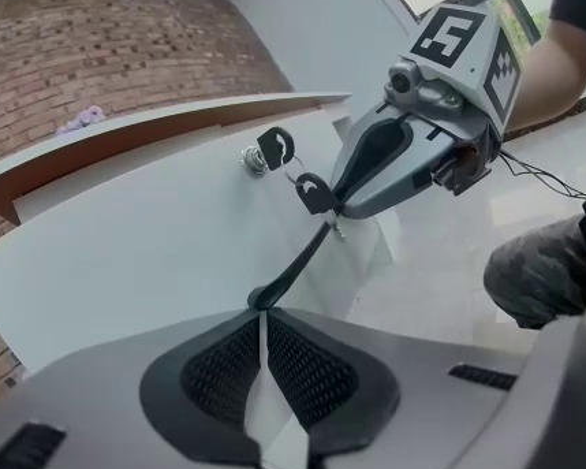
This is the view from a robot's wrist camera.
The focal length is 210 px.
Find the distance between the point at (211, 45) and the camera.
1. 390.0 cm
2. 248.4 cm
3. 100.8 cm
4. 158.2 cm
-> 3. 100.8 cm
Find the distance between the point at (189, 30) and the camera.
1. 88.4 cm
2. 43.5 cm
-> 1. 88.4 cm
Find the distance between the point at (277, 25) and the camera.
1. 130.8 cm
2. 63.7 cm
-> 1. 130.8 cm
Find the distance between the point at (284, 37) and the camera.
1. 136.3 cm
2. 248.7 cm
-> 1. 136.3 cm
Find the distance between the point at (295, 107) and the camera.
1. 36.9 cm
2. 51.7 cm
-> 2. 51.7 cm
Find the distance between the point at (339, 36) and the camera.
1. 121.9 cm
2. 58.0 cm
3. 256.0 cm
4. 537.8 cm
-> 1. 121.9 cm
